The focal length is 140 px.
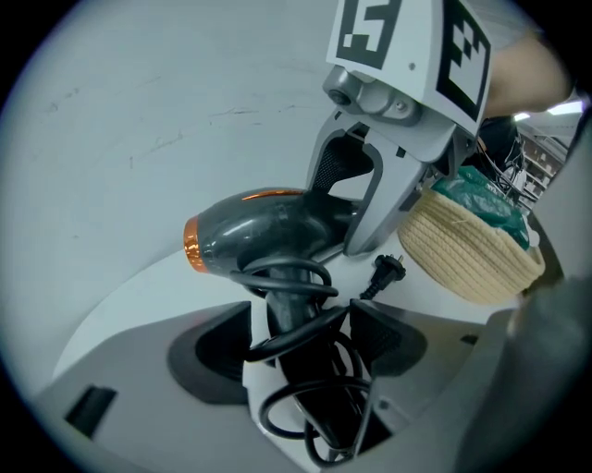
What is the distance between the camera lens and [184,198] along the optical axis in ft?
0.623

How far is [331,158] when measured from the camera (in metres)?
0.136

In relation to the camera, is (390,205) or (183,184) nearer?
(390,205)

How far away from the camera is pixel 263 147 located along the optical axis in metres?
0.238

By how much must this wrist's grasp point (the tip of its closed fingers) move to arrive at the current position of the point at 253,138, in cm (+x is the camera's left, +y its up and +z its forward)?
(8.8, 22.9, 10.8)

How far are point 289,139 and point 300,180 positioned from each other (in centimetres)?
10.2

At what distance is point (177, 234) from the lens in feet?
0.669

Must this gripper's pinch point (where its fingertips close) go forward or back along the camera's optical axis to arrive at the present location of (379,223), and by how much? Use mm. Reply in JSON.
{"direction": "back", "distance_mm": 25}

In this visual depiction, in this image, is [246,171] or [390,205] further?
[246,171]

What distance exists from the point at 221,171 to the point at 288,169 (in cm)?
14.5

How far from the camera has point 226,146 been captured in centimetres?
19.6

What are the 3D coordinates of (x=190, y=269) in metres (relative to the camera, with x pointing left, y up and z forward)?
(0.161, -0.052, 0.175)

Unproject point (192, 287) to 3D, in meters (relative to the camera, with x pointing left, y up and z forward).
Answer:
(0.142, -0.072, 0.156)

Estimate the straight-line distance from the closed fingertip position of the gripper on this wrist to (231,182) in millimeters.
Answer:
233

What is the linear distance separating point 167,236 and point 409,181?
32.2 cm

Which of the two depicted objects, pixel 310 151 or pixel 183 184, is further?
pixel 310 151

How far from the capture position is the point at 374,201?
8.6cm

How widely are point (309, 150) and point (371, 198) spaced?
28.6cm

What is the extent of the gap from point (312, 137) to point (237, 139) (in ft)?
0.593

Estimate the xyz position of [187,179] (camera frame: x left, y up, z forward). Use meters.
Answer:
(0.177, 0.088, 0.181)

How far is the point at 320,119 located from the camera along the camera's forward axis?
281 mm

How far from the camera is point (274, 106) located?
0.678 feet

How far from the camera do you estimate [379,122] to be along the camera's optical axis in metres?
0.071

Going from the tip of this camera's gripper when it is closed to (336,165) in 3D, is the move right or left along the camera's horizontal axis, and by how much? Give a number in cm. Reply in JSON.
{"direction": "right", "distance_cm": 3.5}

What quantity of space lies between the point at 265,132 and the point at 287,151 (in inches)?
2.56

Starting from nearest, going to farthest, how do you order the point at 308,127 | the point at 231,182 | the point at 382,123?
the point at 382,123 → the point at 231,182 → the point at 308,127

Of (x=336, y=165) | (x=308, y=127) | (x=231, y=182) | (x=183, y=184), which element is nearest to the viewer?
(x=336, y=165)
